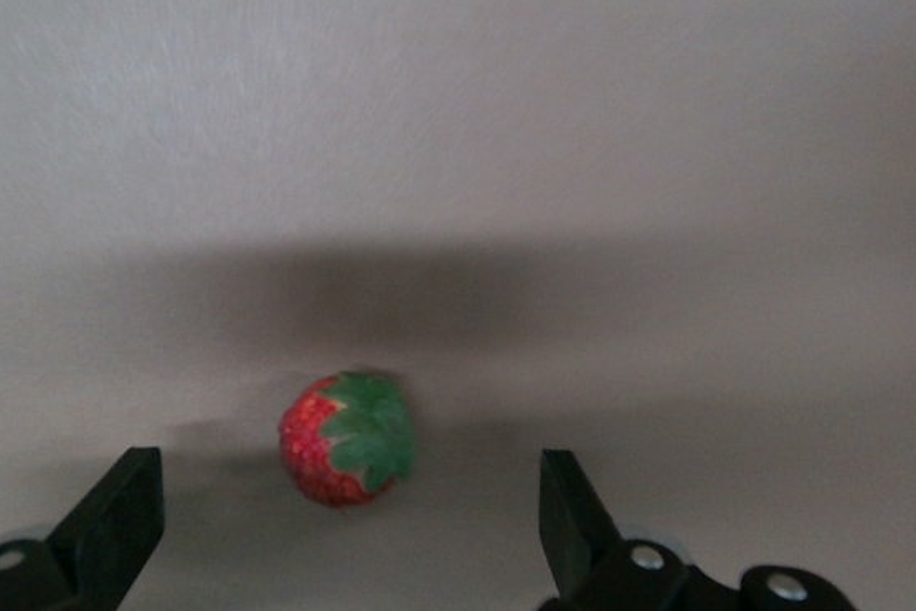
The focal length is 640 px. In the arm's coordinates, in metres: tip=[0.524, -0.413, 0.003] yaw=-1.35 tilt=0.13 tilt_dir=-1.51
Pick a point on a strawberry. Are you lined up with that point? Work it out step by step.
Strawberry: at (345, 436)
Going straight down, the gripper lands at: (352, 463)
Error right in the picture ≈ -0.001 m
Error up in the picture ≈ 0.007 m
Picture right, in the arm's axes = (cos(yaw), sin(yaw)) = (cos(-1.35), sin(-1.35)) = (0.219, -0.976)
Picture up, in the arm's axes = (-sin(yaw), cos(yaw)) = (0.976, 0.219)
Move = error right × picture right + error up × picture up = -0.001 × (0.219, -0.976) + 0.007 × (0.976, 0.219) = (0.007, 0.003) m
New position = tip + move = (0.524, -0.413) + (0.007, 0.003) = (0.531, -0.410) m
Distance to move = √(0.007² + 0.003²) = 0.008 m
Lined up (within 0.02 m)? 0.008 < 0.02, so yes
